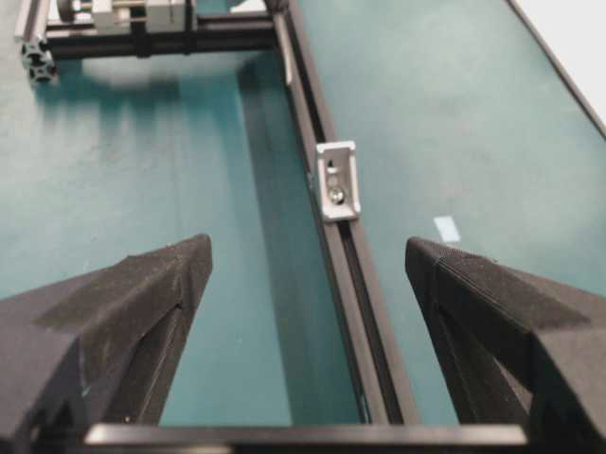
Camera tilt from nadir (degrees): 39
